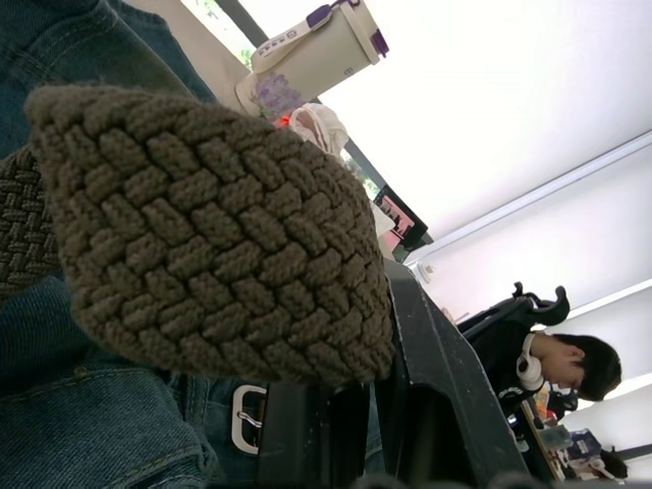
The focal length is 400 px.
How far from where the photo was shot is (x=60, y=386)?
143 mm

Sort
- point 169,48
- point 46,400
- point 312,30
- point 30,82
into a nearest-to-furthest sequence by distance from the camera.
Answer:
1. point 46,400
2. point 30,82
3. point 169,48
4. point 312,30

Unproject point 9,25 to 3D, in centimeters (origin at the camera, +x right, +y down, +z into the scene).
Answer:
(-15.1, -10.3, 18.6)

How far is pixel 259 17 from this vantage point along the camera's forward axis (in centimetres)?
71.8

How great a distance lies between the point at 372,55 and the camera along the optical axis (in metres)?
0.49

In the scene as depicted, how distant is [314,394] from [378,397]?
0.043 ft

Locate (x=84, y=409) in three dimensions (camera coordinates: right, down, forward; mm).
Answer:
(-91, 62, 146)

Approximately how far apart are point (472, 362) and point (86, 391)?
0.485 ft

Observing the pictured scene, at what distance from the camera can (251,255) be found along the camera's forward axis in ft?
0.18

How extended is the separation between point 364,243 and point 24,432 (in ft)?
0.47

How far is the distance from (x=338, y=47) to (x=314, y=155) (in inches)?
18.16

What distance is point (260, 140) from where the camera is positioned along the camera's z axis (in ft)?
0.18

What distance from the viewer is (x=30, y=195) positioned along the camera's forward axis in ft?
0.26

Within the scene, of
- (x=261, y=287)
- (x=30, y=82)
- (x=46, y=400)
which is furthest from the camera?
(x=30, y=82)

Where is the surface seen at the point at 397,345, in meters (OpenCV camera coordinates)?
(0.011, 0.017, 0.065)

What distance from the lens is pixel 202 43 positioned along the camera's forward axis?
488mm

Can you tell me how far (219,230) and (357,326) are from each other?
24 mm

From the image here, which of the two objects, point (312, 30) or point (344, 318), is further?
point (312, 30)

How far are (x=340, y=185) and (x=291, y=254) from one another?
0.01 meters

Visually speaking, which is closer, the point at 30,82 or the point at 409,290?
the point at 409,290

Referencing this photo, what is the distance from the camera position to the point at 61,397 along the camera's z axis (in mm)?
143

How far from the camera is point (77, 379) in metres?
0.15

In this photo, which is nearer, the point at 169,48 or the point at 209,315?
the point at 209,315
